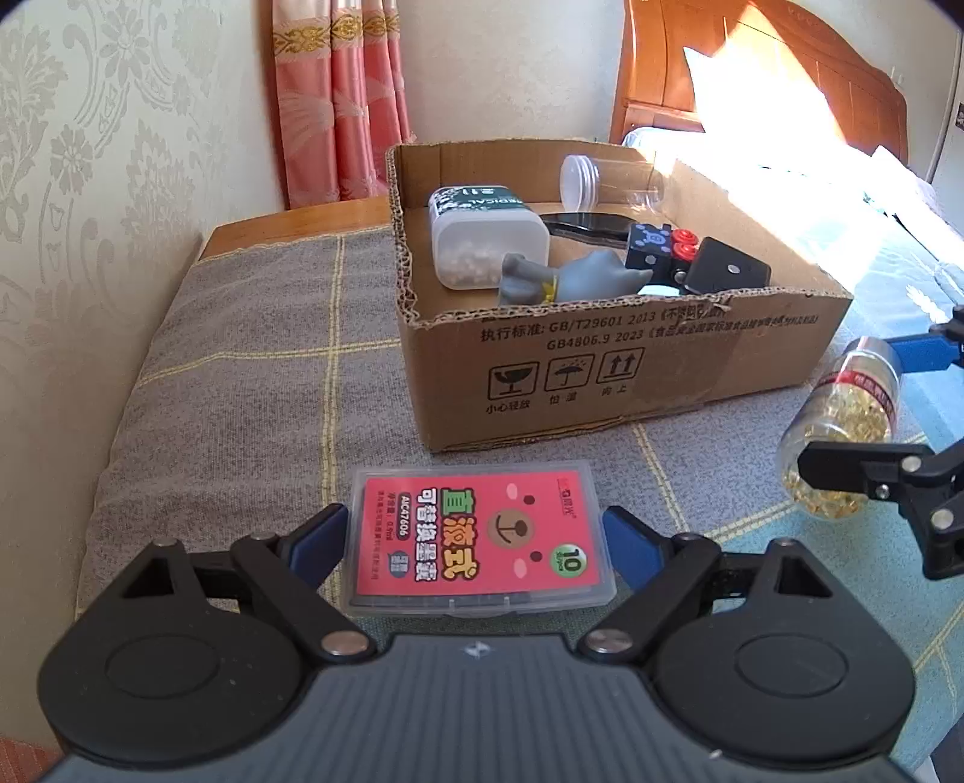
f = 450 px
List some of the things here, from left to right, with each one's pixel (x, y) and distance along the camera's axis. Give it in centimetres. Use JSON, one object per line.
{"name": "pink curtain", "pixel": [341, 97], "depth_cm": 62.2}
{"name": "white plastic container", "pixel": [473, 227], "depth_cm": 22.7}
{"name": "cardboard box", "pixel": [480, 374], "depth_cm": 17.0}
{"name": "clear plastic jar", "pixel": [587, 182], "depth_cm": 31.7}
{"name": "black glossy object", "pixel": [600, 229], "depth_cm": 31.2}
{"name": "gray animal figurine", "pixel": [601, 274], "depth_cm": 20.0}
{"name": "black glossy object", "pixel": [717, 267], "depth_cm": 23.2}
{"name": "white pillow", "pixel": [763, 118], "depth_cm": 98.9}

